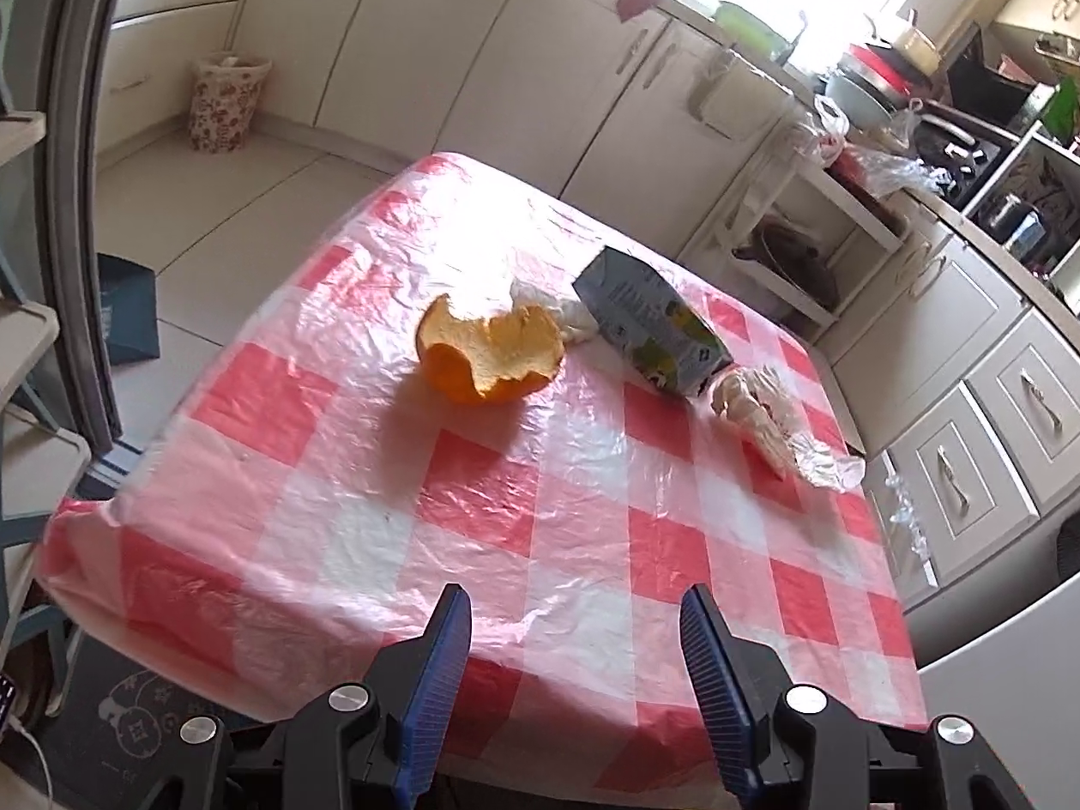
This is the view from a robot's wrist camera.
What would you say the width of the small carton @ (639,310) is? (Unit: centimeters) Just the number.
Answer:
6.0
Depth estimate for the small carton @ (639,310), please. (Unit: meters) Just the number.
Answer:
0.371
